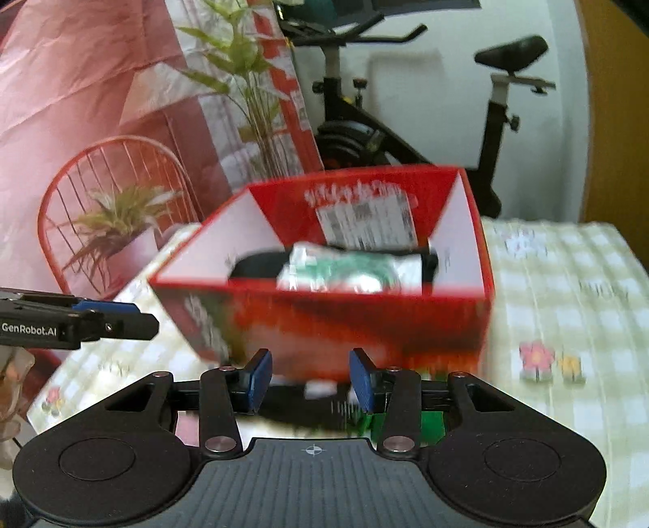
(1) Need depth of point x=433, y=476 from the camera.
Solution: 45 mm.
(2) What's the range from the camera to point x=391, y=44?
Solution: 921 mm.
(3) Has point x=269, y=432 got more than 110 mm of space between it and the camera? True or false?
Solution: True.
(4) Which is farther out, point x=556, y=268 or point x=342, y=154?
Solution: Point x=342, y=154.
